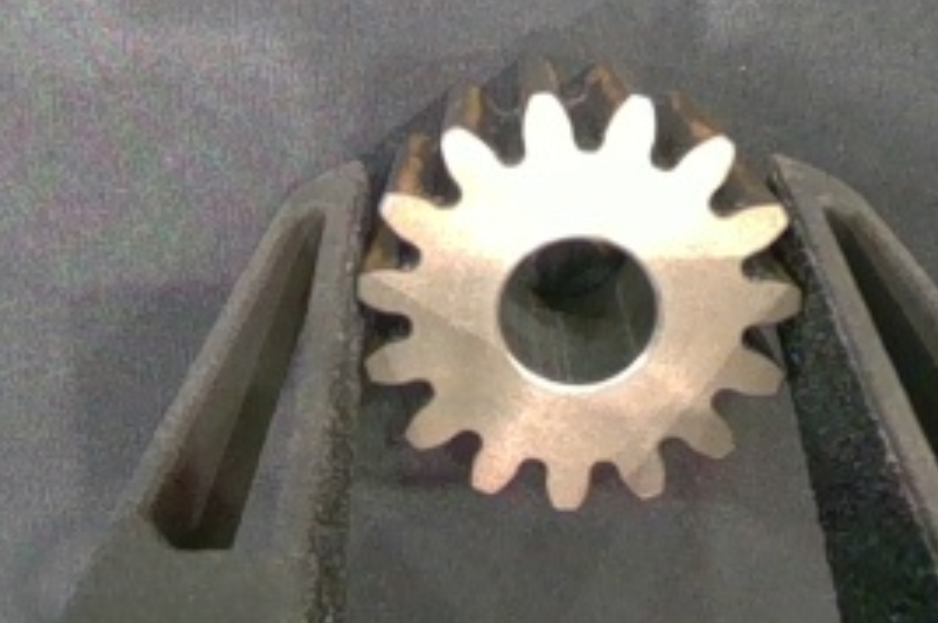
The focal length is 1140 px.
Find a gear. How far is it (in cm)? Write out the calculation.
Position in the image: (554, 337)
Opposite edges: (381, 240), (752, 329)
Span in the image = √((752 − 381)² + (329 − 240)²) = 382 px
Actual span ≈ 3.7 cm
Depth = focal length × actual span / span in the image = 1140 × 3.7 / 382 = 11.0 cm
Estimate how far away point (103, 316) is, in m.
0.134
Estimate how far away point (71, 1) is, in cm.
12.2
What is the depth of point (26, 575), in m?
0.146
